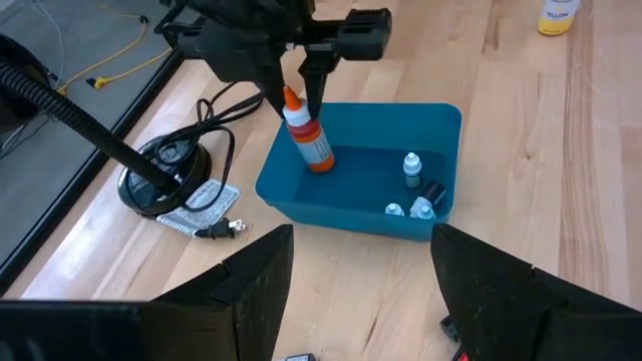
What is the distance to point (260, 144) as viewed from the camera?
1.472 feet

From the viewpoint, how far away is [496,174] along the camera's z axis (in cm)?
33.2

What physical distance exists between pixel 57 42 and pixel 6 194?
2.063 meters

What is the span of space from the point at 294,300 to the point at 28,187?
261.4 centimetres

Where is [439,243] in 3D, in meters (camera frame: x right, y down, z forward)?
(0.036, 0.018, 0.100)

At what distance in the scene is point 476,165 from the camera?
1.128 feet

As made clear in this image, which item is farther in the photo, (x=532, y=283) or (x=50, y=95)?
(x=50, y=95)

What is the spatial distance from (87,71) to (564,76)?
11.477ft

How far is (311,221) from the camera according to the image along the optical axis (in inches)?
13.46

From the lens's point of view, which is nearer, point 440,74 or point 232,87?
point 440,74

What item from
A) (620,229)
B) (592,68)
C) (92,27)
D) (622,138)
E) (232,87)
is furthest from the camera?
(92,27)

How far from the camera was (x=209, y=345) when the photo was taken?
0.203 ft

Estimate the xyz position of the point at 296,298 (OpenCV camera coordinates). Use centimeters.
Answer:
(-2.7, 11.3, 32.1)

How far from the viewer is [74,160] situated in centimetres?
212.1

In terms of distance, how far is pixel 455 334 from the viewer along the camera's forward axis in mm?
256

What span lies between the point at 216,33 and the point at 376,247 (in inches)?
9.39

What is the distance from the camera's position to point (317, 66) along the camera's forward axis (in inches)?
10.74

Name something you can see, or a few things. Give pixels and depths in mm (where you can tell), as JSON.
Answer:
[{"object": "teal tray", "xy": [300, 201]}, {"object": "red-capped food coloring bottle", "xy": [308, 140], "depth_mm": 348}]
